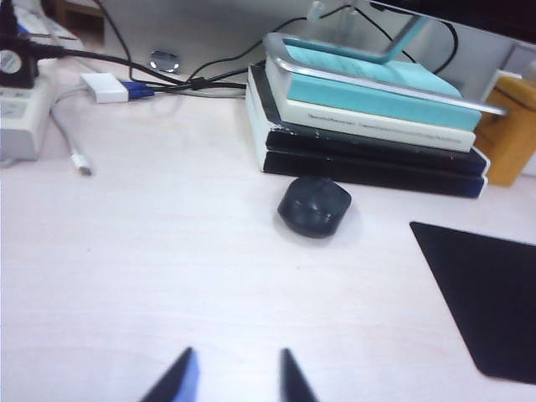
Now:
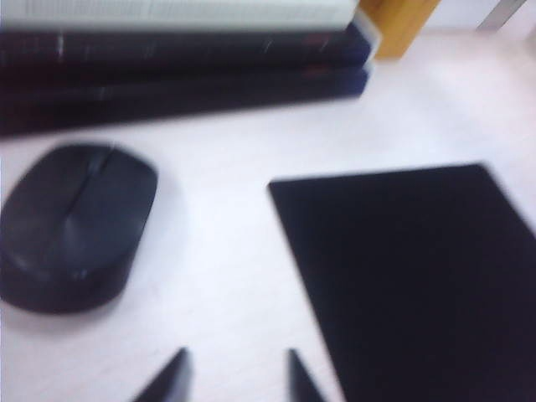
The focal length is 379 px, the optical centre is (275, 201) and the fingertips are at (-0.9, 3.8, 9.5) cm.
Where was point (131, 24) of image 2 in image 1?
[348, 131]
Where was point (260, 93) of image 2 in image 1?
[409, 178]
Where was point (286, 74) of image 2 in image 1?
[426, 170]
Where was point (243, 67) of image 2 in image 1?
[401, 161]
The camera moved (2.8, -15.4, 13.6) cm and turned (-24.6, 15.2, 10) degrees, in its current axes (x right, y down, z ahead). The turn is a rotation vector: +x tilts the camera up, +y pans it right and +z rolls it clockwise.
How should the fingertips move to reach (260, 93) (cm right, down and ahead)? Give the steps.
In image 1: (409, 178)
Lens distortion: small
Without the rotation = (409, 178) rotated by (24.6, -15.2, -10) degrees = (291, -12)
Parallax in y = -12 - 93 = -105 px
Pixels from centre = -12 - 201 = -213 px
Depth = (focal length × move down - pixels from centre × move ahead) / parallax = (379 × (-15.4) - (-213) × 13.6) / (-105) = (-5836.6 - (-2896.8)) / (-105) = -2939.8 / (-105) = 28.0 cm
Right of the camera = (x - centre x) × depth / focal length = (260 - 275) × 28.0 / 379 = -1.1 cm
Down from the camera = (y - centre y) × depth / focal length = (93 - 201) × 28.0 / 379 = -8.0 cm
From the fingertips = (right, down, depth) - fingertips = (-1.1, -8.0, 28.0) - (-0.9, 3.8, 9.5) = (-0.2, -11.8, 18.5) cm
Would closing now pinch that exact spot? no
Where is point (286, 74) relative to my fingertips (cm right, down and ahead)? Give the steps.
In image 1: (426, 170)
Lens distortion: small
Without the rotation = (426, 170) rotated by (24.6, -15.2, -10) degrees = (308, -23)
Parallax in y = -23 - 74 = -97 px
Pixels from centre = -23 - 201 = -224 px
Depth = (focal length × move down - pixels from centre × move ahead) / parallax = (379 × (-15.4) - (-224) × 13.6) / (-97) = (-5836.6 - (-3046.4)) / (-97) = -2790.2 / (-97) = 28.8 cm
Right of the camera = (x - centre x) × depth / focal length = (286 - 275) × 28.8 / 379 = 0.8 cm
Down from the camera = (y - centre y) × depth / focal length = (74 - 201) × 28.8 / 379 = -9.7 cm
From the fingertips = (right, down, depth) - fingertips = (0.8, -9.7, 28.8) - (-0.9, 3.8, 9.5) = (1.7, -13.5, 19.3) cm
Would closing now pinch that exact spot? no
